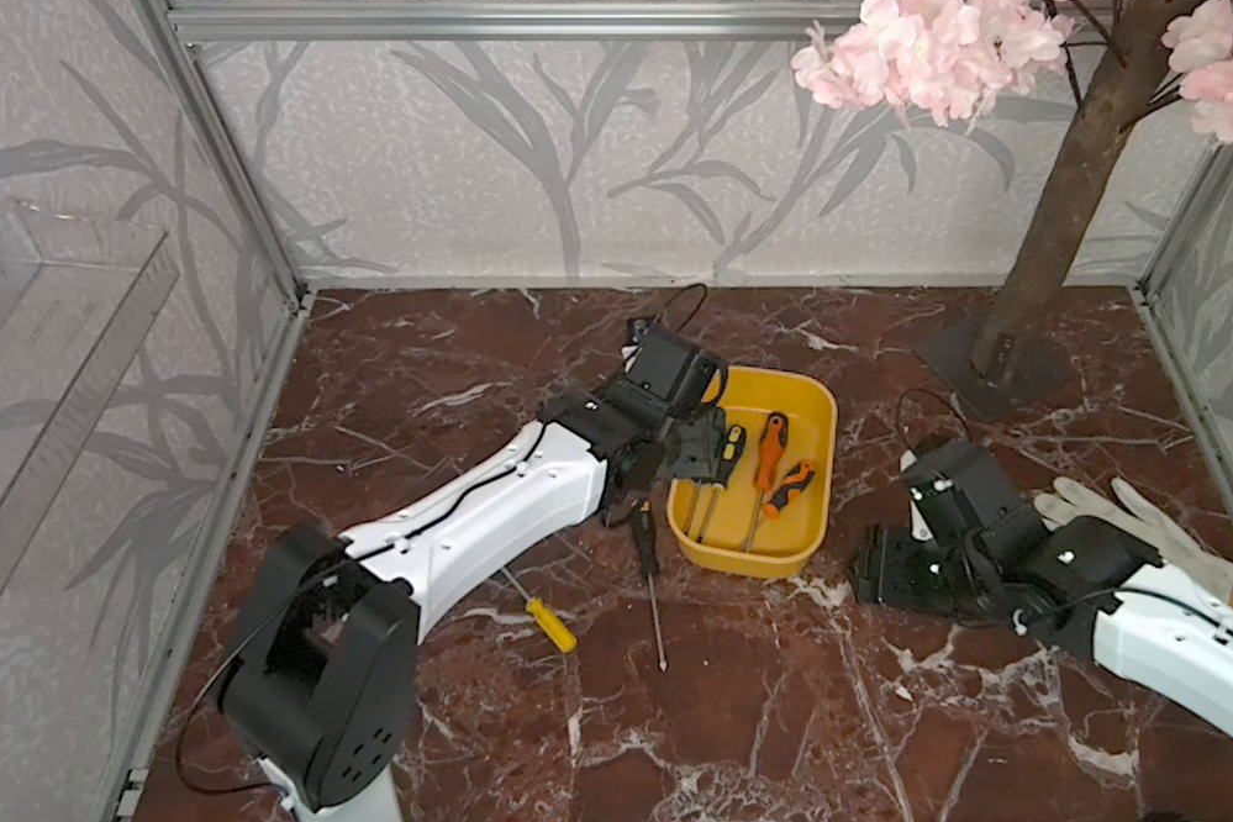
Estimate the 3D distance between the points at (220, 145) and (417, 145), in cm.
22.1
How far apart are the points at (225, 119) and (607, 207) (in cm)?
45.6
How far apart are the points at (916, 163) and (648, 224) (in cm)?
34.9
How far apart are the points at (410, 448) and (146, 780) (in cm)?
40.4
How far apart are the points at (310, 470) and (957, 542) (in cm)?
74.5
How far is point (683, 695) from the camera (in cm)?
88.1
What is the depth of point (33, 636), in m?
0.797
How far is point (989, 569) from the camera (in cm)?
61.2
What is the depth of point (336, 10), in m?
0.962
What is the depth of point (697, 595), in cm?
94.7
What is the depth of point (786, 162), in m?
1.130
